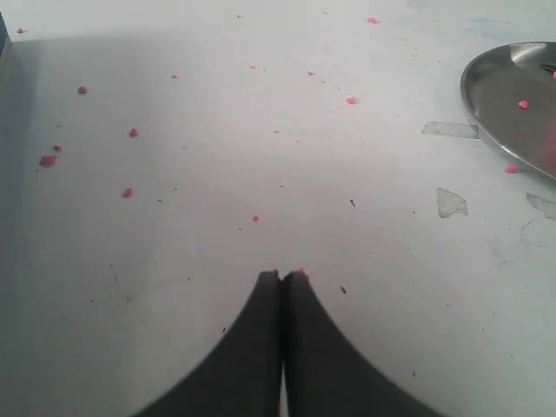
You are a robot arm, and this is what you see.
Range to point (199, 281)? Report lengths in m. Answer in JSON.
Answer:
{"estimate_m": 0.264}
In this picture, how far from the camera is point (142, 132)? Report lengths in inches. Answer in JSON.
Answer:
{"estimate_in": 14.5}
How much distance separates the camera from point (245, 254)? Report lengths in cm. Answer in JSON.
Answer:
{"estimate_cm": 27.9}
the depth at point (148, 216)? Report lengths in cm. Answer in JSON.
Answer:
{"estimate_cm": 30.0}
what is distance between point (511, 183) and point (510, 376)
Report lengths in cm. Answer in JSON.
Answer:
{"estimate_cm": 15.7}
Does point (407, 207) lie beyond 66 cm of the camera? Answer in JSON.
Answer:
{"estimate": false}
